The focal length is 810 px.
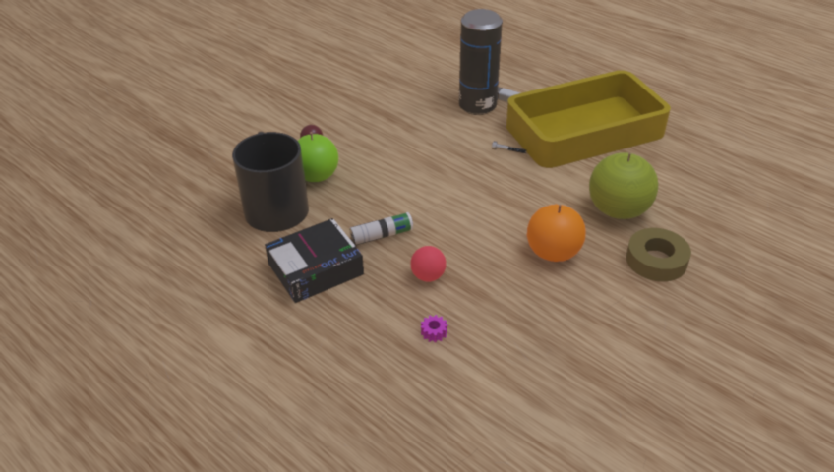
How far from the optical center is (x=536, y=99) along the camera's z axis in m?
1.08

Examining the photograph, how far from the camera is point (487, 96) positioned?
108.3 cm

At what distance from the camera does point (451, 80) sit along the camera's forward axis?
1173mm

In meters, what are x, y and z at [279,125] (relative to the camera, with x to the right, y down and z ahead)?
(-0.186, -0.150, 1.092)

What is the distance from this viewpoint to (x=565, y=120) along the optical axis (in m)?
1.09

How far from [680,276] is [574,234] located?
0.12 meters

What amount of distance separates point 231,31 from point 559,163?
0.60 m

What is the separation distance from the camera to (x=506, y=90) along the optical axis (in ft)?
3.69

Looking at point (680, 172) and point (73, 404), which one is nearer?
point (73, 404)

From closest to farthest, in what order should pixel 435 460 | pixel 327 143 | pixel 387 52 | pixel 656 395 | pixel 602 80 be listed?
pixel 435 460, pixel 656 395, pixel 327 143, pixel 602 80, pixel 387 52

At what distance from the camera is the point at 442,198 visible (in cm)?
97.3

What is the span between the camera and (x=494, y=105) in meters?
1.10

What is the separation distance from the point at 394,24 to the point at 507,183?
1.446ft

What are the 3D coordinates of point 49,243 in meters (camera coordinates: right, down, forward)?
(-0.419, 0.008, 0.921)

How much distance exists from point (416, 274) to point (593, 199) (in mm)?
231

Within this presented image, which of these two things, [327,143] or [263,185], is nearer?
[263,185]

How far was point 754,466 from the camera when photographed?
2.288ft
